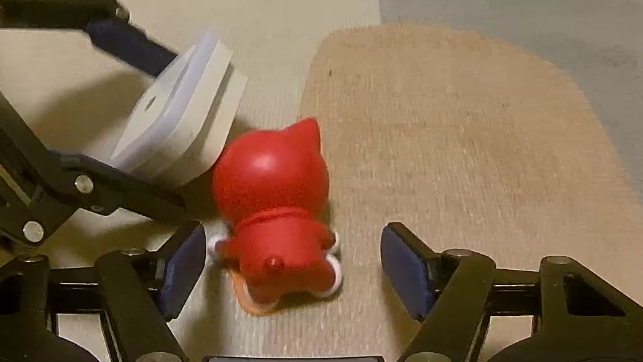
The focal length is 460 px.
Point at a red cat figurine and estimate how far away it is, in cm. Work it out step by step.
Pixel: (271, 177)
Endpoints: (258, 130), (281, 297)
Span in pixels = √((281 - 258)² + (297 - 130)²) = 169 px
Physical span ≈ 6.1 cm
Depth = focal length · physical span / span in pixels = 460 · 6.1 / 169 = 16.6 cm
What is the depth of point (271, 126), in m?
0.227
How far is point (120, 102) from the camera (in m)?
0.243
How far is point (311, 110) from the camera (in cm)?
23.3
